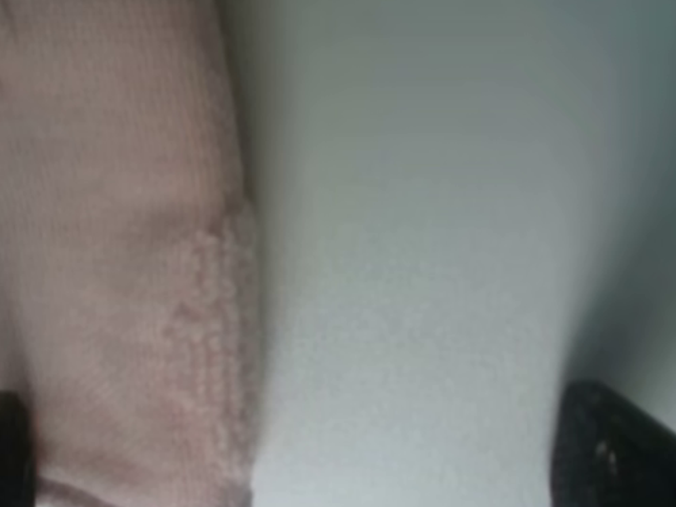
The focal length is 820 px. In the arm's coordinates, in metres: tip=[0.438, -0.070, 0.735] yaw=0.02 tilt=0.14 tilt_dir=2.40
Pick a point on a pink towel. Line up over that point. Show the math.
Pink towel: pixel (37, 228)
Going straight down, the gripper lands at: (286, 420)
Gap right in the picture ≈ -0.032 m
Gap up in the picture ≈ 0.033 m
Picture right, in the arm's axes = (cos(yaw), sin(yaw)) = (cos(0.02), sin(0.02)) = (1.000, 0.020)
Picture up, in the arm's axes = (-sin(yaw), cos(yaw)) = (-0.020, 1.000)
Move = gap right × picture right + gap up × picture up = -0.032 × (1.000, 0.020) + 0.033 × (-0.020, 1.000) = (-0.033, 0.032) m
Target = tip + move = (0.438, -0.070) + (-0.033, 0.032) = (0.405, -0.038) m
Length of the move = √((-0.033)² + 0.032²) = 0.046 m
Lined up already (within 0.02 m)? 0.046 ≥ 0.02, so no
